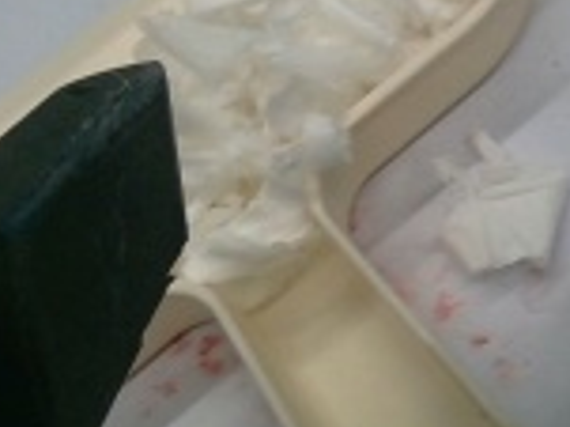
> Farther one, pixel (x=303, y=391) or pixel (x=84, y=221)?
pixel (x=303, y=391)
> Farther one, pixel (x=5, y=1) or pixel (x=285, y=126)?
pixel (x=5, y=1)
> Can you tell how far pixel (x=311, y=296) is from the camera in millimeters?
161
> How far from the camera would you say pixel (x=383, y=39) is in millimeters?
158
